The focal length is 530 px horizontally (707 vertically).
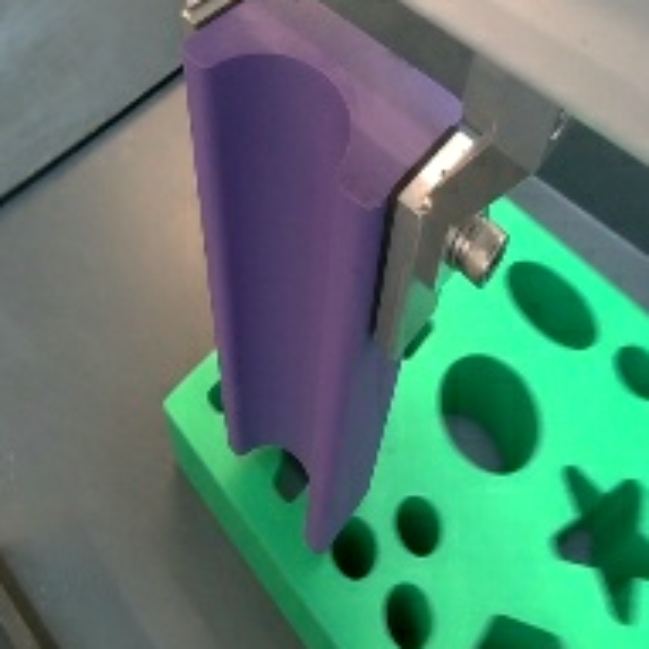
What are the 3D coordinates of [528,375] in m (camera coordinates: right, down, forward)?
(0.109, 0.021, 0.292)

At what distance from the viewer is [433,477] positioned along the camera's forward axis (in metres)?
0.259

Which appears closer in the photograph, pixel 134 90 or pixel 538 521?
pixel 538 521

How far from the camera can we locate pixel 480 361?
298mm

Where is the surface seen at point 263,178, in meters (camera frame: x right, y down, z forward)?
(-0.017, -0.030, 0.144)

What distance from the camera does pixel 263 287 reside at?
16.9cm

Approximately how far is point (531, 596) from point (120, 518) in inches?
8.22

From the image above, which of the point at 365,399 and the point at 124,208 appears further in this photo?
the point at 124,208

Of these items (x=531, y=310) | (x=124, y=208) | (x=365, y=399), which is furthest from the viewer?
(x=124, y=208)

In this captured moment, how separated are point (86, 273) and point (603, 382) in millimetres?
323

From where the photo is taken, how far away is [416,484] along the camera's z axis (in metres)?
0.257

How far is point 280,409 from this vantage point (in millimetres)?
207

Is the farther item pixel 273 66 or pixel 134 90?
pixel 134 90

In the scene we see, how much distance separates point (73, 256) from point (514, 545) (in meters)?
0.307

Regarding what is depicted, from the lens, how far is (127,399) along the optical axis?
31.6 cm

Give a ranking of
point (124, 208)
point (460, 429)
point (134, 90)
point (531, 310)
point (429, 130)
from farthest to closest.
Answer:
point (134, 90), point (124, 208), point (531, 310), point (460, 429), point (429, 130)

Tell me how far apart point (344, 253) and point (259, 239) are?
0.051 metres

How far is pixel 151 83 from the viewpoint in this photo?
44.0 cm

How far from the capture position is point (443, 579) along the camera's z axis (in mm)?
238

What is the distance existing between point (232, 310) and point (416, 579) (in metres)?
0.130

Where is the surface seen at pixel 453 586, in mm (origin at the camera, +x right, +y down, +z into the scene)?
(57, 87, 237)

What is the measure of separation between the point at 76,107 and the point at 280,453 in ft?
0.939

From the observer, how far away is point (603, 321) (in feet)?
1.027
